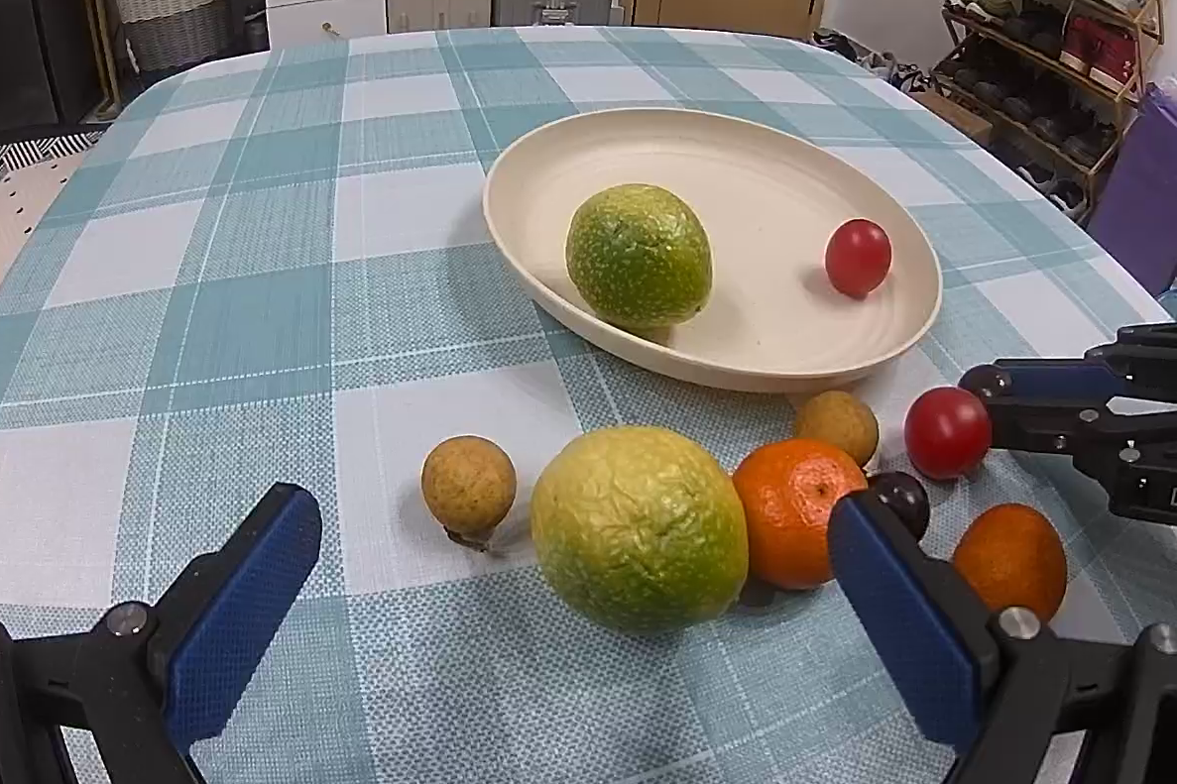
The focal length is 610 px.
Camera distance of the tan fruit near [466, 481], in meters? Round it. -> 0.16 meters
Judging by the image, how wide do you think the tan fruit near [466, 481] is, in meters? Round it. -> 0.03 meters
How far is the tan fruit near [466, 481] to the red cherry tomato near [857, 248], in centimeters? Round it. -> 20 centimeters
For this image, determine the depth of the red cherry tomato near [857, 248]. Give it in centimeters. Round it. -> 25 centimeters
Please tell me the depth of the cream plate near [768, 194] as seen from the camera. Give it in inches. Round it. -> 13 inches
